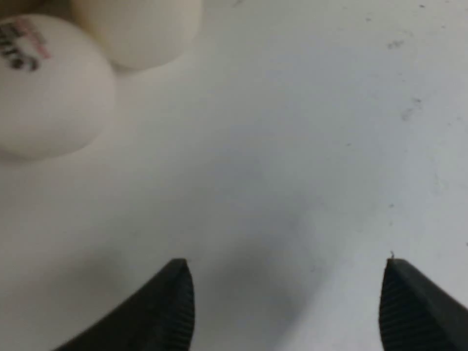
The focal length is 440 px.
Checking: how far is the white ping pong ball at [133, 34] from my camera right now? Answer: Somewhere near 13.4 cm.
